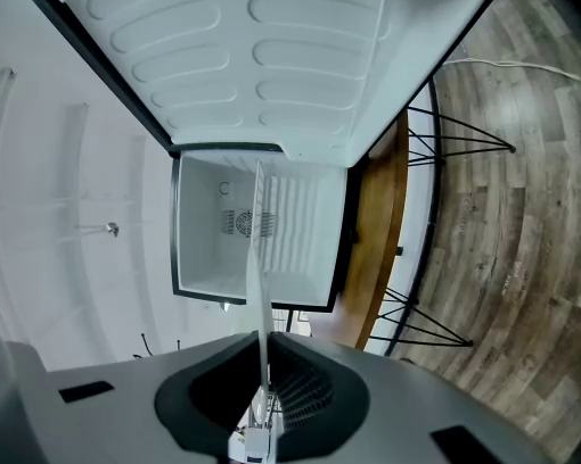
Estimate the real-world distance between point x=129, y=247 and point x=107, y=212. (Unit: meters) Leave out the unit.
0.58
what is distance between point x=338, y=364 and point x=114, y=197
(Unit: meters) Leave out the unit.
2.87
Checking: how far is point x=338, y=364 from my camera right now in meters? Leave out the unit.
0.06
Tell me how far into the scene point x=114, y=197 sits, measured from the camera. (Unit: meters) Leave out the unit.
1.60
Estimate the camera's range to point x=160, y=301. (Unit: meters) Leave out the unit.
1.96
